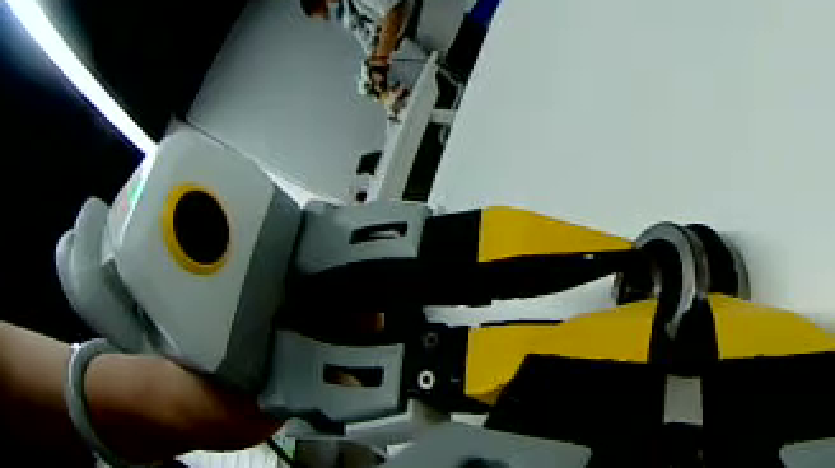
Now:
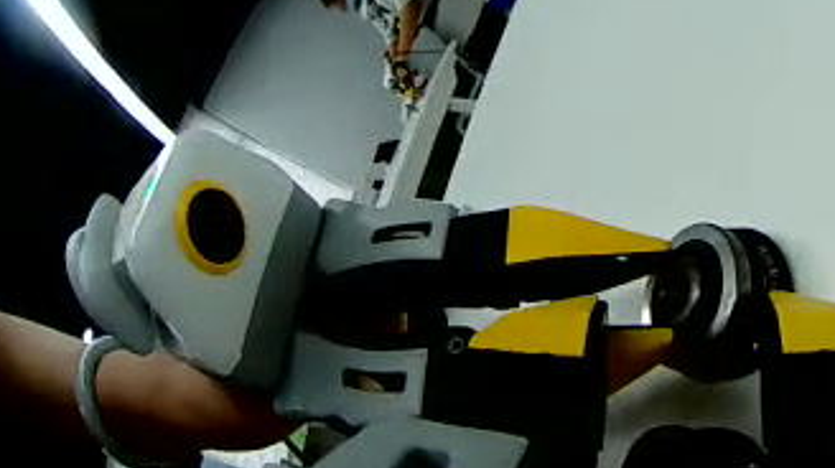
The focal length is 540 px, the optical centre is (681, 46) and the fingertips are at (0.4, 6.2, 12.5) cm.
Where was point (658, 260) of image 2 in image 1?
[623, 258]
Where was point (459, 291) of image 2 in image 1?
[435, 289]
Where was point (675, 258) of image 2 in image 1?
[639, 256]
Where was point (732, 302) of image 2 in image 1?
[691, 298]
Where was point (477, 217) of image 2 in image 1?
[450, 217]
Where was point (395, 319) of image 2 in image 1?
[373, 316]
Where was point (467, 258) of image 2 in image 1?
[441, 256]
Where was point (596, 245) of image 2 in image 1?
[565, 244]
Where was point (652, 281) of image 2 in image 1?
[620, 278]
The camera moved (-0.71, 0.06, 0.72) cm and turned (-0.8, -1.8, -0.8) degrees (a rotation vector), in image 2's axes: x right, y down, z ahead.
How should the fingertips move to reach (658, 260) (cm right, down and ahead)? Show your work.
Same point in image 1: (623, 258)
Lens distortion: too large to triangulate
Depth ≈ 13.7 cm
Right of the camera ≈ -0.6 cm
Down from the camera ≈ 5.8 cm
From the fingertips = (right, down, depth) - fingertips = (-0.6, 5.8, 13.7) - (0.4, 6.2, 12.5) = (-1.0, -0.4, 1.2) cm
Between the fingers? maybe
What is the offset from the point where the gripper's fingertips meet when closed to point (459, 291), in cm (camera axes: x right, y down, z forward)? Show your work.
Same point in image 1: (435, 289)
Lens distortion: too large to triangulate
Depth ≈ 14.1 cm
Right of the camera ≈ -6.7 cm
Down from the camera ≈ 7.4 cm
From the fingertips = (right, down, depth) - fingertips = (-6.7, 7.4, 14.1) - (0.4, 6.2, 12.5) = (-7.1, 1.2, 1.6) cm
Between the fingers? no
